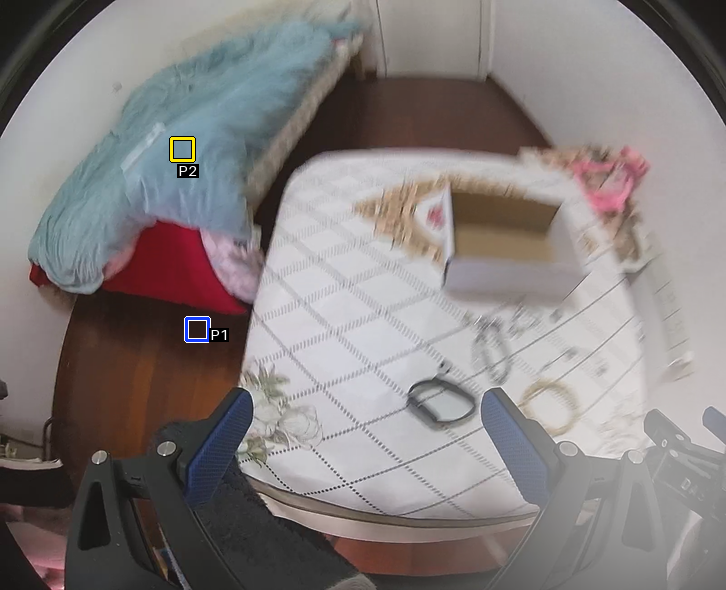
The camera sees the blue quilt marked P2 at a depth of 35.7cm.
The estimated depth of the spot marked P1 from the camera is 88.3cm.
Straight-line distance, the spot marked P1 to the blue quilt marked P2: 69.6cm.
